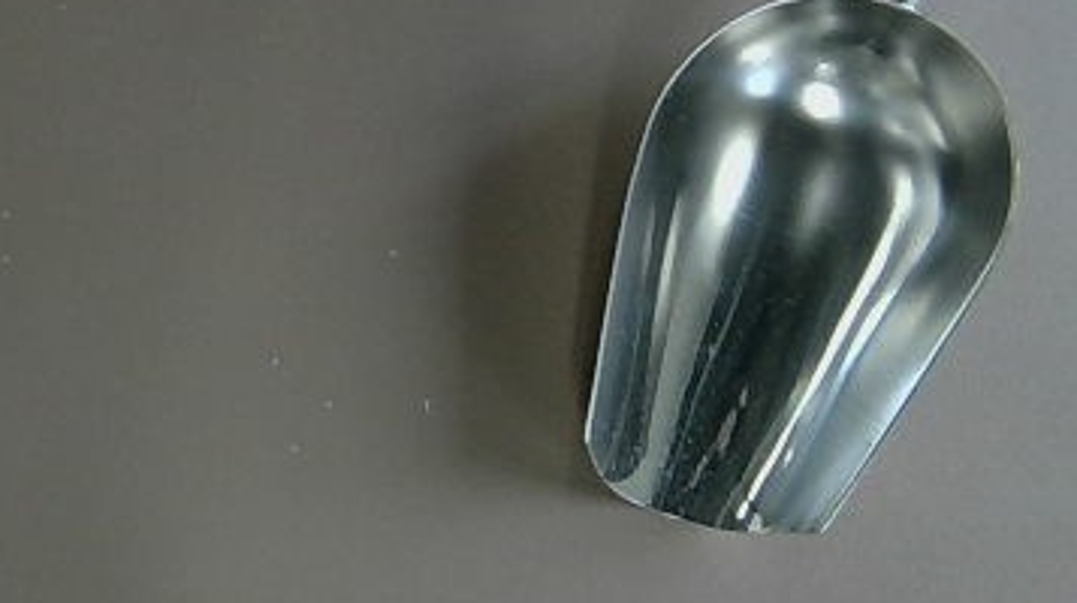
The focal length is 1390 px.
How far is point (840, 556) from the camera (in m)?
0.389
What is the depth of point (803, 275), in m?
0.372
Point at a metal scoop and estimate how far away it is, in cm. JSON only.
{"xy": [803, 272], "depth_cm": 37.2}
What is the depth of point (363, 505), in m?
0.381
